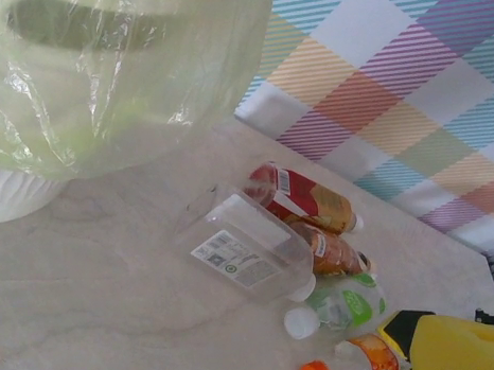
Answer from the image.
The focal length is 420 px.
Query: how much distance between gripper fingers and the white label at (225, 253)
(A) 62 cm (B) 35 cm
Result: B
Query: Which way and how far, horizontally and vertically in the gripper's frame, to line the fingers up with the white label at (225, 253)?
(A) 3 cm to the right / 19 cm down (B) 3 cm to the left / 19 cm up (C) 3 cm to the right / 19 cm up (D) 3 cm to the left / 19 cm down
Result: A
